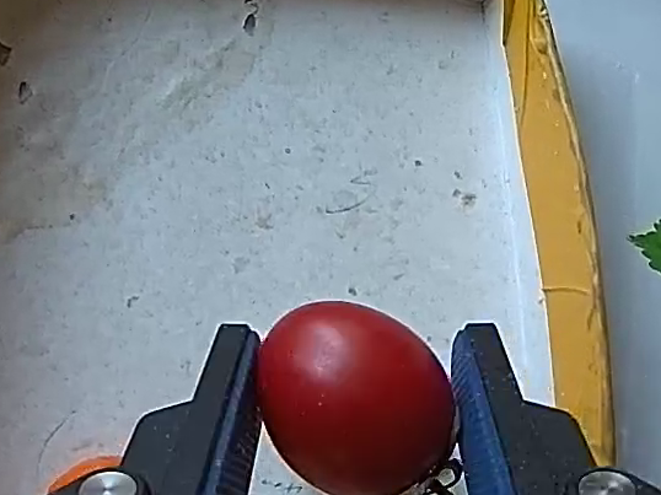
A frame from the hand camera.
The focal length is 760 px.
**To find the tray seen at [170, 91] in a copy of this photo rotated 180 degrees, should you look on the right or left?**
Right

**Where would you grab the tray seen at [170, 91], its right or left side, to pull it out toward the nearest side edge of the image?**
Left

